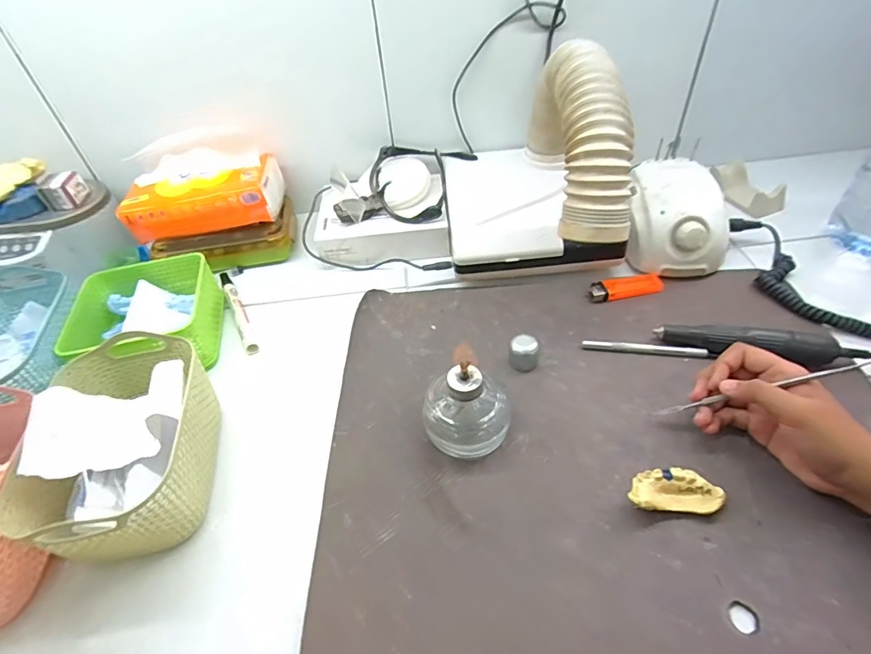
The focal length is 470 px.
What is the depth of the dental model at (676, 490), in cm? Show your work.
Edges: (630, 486), (725, 494)
Real size across the line of sight ≈ 7.3 cm
Size in pixels = sqrt((725 - 630)^2 + (494 - 486)^2) = 95 px
Distance = focal length * real size / size in pixels = 470 * 7.3 / 95 = 36.1 cm
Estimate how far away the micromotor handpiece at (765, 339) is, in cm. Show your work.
Edges: (653, 333), (841, 353)
Real size across the line of sight ≈ 18.1 cm
Size in pixels = sqrt((841 - 653)^2 + (353 - 333)^2) = 189 px
Distance = focal length * real size / size in pixels = 470 * 18.1 / 189 = 45.0 cm
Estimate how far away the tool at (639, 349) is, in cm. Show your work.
Edges: (580, 344), (712, 354)
Real size across the line of sight ≈ 13.1 cm
Size in pixels = sqrt((712 - 580)^2 + (354 - 344)^2) = 132 px
Distance = focal length * real size / size in pixels = 470 * 13.1 / 132 = 46.6 cm
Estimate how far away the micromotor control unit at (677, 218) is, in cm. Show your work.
Edges: (677, 158), (677, 277)
Real size across the line of sight ≈ 14.0 cm
Size in pixels = 277 - 158 = 119 px
Distance = focal length * real size / size in pixels = 470 * 14.0 / 119 = 55.3 cm
